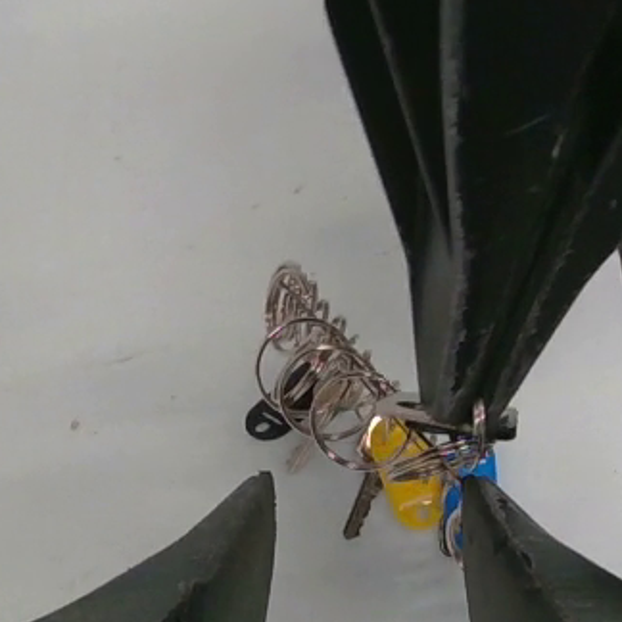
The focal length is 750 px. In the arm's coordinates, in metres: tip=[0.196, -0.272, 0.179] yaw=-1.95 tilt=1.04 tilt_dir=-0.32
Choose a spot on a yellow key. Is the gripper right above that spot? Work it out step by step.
Yellow key: pixel (415, 500)
Spot straight below the gripper: (414, 490)
Gap right in the picture: about 0.001 m
Gap up in the picture: about -0.004 m
Picture right, in the arm's axes = (cos(yaw), sin(yaw)) = (cos(-1.95), sin(-1.95)) = (-0.370, -0.929)
Picture up, in the arm's axes = (-sin(yaw), cos(yaw)) = (0.929, -0.370)
Move = gap right * picture right + gap up * picture up = 0.001 * (-0.370, -0.929) + (-0.004) * (0.929, -0.370) = (-0.004, 0.001) m
New position = tip + move = (0.196, -0.272) + (-0.004, 0.001) = (0.192, -0.271) m
Length of the move = sqrt((-0.004)^2 + 0.001^2) = 0.004 m
Lined up (within 0.02 m)? 0.004 < 0.02, so yes
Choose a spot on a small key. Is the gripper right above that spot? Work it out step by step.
Small key: pixel (352, 528)
Spot straight below the gripper: (414, 490)
Gap right in the picture: about -0.026 m
Gap up in the picture: about -0.016 m
Picture right, in the arm's axes = (cos(yaw), sin(yaw)) = (cos(-1.95), sin(-1.95)) = (-0.370, -0.929)
Picture up, in the arm's axes = (-sin(yaw), cos(yaw)) = (0.929, -0.370)
Move = gap right * picture right + gap up * picture up = -0.026 * (-0.370, -0.929) + (-0.016) * (0.929, -0.370) = (-0.005, 0.030) m
New position = tip + move = (0.196, -0.272) + (-0.005, 0.030) = (0.191, -0.242) m
Length of the move = sqrt((-0.005)^2 + 0.030^2) = 0.030 m
Lined up (within 0.02 m)? 0.030 >= 0.02, so no
